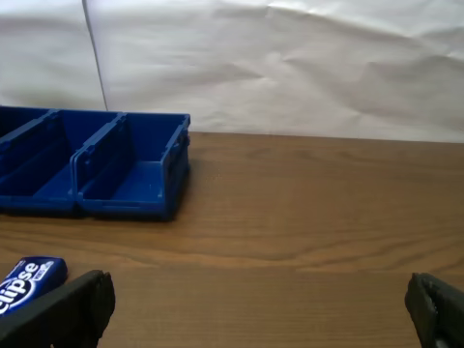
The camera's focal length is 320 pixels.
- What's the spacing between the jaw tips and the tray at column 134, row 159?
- Distance is 15.8 inches.
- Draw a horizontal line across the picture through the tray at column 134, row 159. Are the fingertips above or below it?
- The fingertips appear below the tray at column 134, row 159 in the picture.
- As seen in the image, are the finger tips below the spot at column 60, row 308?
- No.
